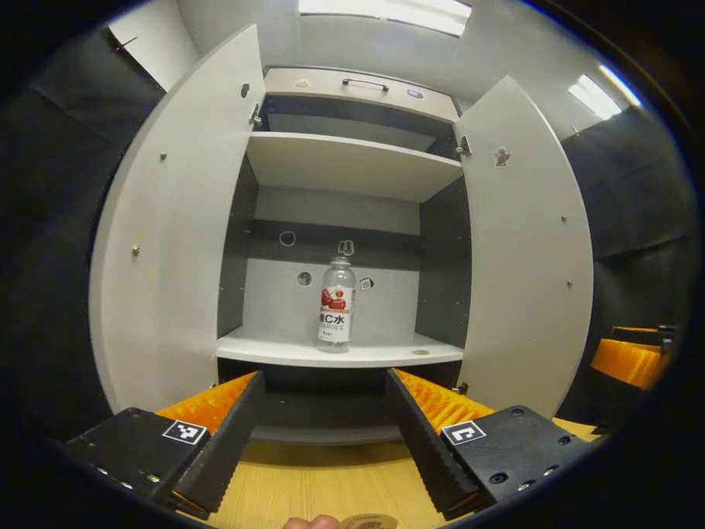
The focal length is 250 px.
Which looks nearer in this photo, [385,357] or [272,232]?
[385,357]

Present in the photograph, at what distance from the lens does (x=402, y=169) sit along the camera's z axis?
0.514 metres

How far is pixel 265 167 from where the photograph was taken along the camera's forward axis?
1.685ft

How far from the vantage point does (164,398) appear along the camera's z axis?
0.145 meters

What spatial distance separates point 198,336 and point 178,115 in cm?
27.8

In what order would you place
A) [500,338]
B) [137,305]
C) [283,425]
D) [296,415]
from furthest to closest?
1. [296,415]
2. [283,425]
3. [500,338]
4. [137,305]

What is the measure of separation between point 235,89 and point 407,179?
439mm

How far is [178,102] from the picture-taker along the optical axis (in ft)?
0.402

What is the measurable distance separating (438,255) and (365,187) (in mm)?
269

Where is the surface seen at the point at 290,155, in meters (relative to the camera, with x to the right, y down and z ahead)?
(-0.125, -0.258, 0.465)

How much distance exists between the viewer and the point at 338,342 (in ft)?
1.368

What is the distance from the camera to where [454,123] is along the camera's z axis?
0.485 m

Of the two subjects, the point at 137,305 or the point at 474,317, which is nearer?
the point at 137,305

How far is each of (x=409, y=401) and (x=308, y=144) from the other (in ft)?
1.577

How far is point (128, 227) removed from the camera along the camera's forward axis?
111mm

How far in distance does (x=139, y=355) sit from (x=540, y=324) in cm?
44.0

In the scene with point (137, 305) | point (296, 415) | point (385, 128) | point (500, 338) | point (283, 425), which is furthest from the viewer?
point (385, 128)

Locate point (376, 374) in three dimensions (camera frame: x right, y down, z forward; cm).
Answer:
(7.2, 34.8, 63.9)

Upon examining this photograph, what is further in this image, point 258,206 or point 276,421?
point 258,206

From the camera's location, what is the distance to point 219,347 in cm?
34.0

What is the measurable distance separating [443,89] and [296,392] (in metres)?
1.032

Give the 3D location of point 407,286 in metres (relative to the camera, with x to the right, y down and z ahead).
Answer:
(0.153, 0.070, 0.684)

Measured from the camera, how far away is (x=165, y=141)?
0.427 ft
